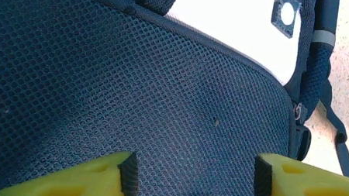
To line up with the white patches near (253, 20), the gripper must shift right.
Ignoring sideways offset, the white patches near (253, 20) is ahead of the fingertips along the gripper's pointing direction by 77 millimetres.
